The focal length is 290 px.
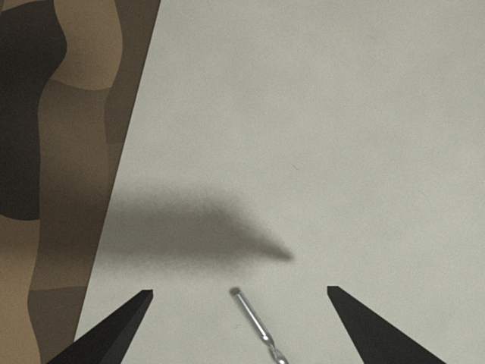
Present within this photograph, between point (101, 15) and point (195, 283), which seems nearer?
point (195, 283)

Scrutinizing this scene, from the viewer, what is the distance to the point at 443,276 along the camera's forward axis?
0.19 metres

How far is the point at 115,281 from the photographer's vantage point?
0.21m

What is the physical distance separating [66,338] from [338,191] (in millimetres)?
219

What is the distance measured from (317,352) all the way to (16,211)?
238mm

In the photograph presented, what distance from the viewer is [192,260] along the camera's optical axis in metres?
0.20

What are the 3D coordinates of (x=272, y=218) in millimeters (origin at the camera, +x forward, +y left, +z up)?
(204, -21, -25)

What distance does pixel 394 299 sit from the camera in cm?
19.5

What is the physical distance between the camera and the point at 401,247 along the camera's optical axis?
0.20 metres

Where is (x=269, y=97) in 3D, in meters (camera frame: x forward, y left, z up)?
(0.210, -0.020, 0.060)

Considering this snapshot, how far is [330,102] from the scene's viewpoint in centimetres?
20.7

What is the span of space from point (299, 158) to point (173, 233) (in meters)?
0.10

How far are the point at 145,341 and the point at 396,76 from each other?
25.3 centimetres

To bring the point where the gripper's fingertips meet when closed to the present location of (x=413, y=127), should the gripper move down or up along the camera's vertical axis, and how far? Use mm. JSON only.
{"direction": "up", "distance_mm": 98}

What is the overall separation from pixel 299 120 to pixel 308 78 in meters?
0.03

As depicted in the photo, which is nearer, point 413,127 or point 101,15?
point 413,127

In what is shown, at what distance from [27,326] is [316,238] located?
217mm

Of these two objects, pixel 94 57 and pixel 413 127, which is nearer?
pixel 413 127

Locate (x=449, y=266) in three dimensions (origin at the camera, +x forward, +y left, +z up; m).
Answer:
(0.194, -0.136, -0.056)

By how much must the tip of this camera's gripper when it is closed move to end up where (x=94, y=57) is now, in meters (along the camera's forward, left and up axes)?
(0.059, 0.111, 0.156)

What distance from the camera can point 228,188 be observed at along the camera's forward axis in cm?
20.7

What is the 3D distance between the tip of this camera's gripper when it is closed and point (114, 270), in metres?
0.10

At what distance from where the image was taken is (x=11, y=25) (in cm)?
23.0

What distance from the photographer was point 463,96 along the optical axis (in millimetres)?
201

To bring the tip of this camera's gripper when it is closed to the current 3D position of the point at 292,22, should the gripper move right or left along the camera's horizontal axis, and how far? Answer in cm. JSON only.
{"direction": "right", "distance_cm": 3.7}
